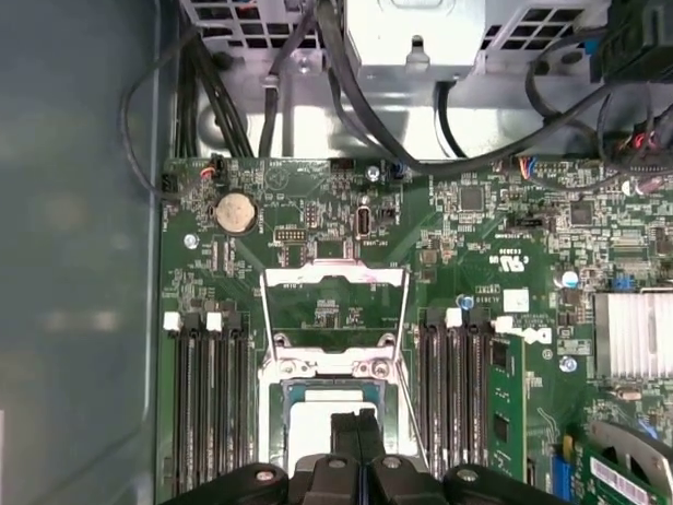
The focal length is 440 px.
When point (58, 446) and point (281, 87) are compared by camera distance, the farther is point (281, 87).
The camera is separated from point (13, 90) by 4.7 inches.
Relative to the camera, point (292, 496) sits at a depth of 3.9 inches.
Depth-wise, of point (244, 316) and point (402, 34), the nearer is point (402, 34).
distance from point (13, 90) to point (299, 231) is roughly 5.2 inches
Point (299, 231) has a depth from the camera of 8.9 inches.
